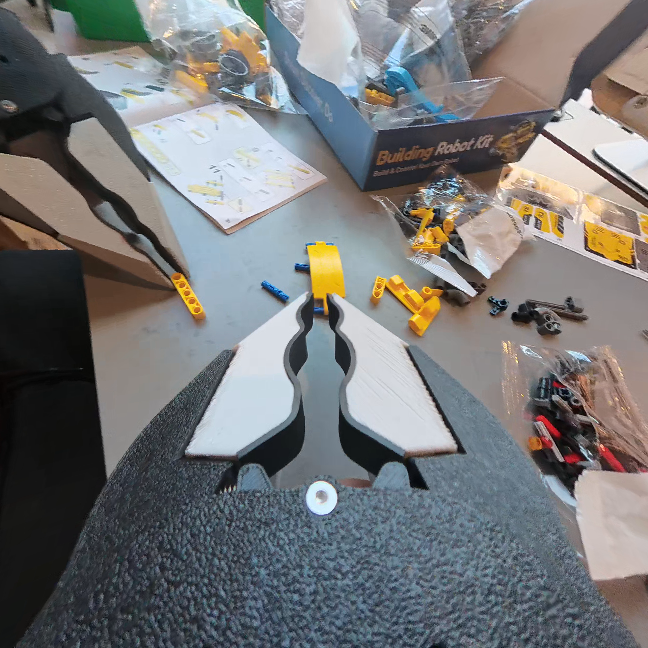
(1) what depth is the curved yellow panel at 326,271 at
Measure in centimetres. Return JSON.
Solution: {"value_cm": 20.3}
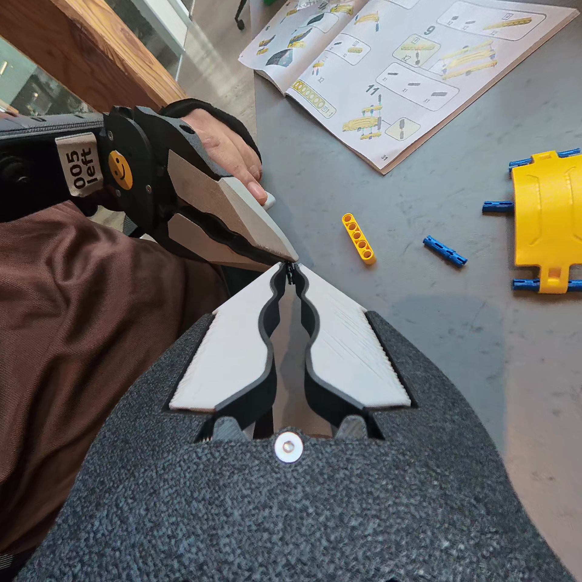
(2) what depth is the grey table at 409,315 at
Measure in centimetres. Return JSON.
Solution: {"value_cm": 13.2}
